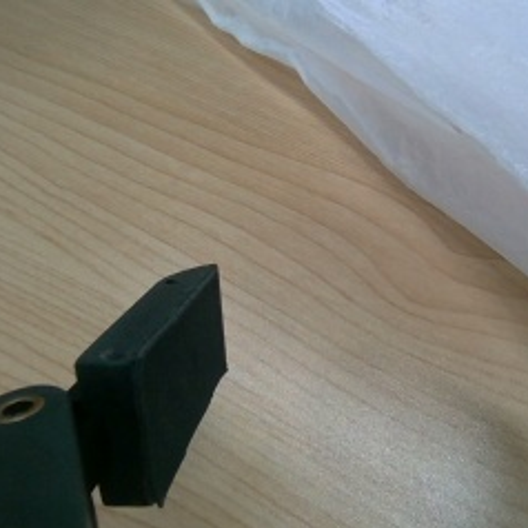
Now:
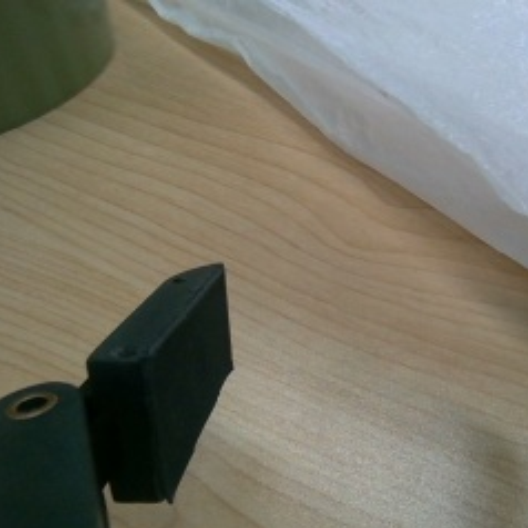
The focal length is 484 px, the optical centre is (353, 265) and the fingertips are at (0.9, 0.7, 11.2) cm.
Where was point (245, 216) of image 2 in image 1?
[294, 258]
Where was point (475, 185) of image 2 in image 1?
out of view
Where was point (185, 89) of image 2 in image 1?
[235, 106]
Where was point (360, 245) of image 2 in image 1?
[422, 301]
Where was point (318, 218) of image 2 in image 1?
[375, 265]
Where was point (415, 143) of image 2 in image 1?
[487, 180]
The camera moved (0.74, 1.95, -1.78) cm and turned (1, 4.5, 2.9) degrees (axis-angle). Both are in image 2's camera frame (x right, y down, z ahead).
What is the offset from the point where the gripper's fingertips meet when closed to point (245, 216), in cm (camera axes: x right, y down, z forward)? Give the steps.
In image 1: (294, 258)
Lens distortion: small
Without the rotation = (294, 258) rotated by (-1, -4.5, -2.9) degrees = (255, 270)
Parallax in y = 270 - 216 = 54 px
Pixels from centre = 270 - 265 = 5 px
Depth = (focal length × move down - pixels from centre × move ahead) / parallax = (484 × 1.95 - 5 × (-1.78)) / 54 = (943.8 - (-8.9)) / 54 = 952.7 / 54 = 17.6 cm
Right of the camera = (x - centre x) × depth / focal length = (245 - 353) × 17.6 / 484 = -3.9 cm
Down from the camera = (y - centre y) × depth / focal length = (216 - 265) × 17.6 / 484 = -1.8 cm
Offset = (right, down, depth) - fingertips = (-3.9, -1.8, 17.6) - (0.9, 0.7, 11.2) = (-4.8, -2.5, 6.4) cm
Is that point where the fingertips would close? no
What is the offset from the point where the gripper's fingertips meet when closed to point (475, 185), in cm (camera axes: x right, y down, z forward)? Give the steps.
In image 1: out of view, so can't triangulate
Depth by eye ≈ 17.6 cm
Right of the camera = (x - centre x) × depth / focal length = (475 - 353) × 17.6 / 484 = 4.4 cm
Down from the camera = (y - centre y) × depth / focal length = (185 - 265) × 17.6 / 484 = -2.9 cm
Offset = (right, down, depth) - fingertips = (4.4, -2.9, 17.6) - (0.9, 0.7, 11.2) = (3.5, -3.6, 6.4) cm
Is that point where the fingertips would close? no
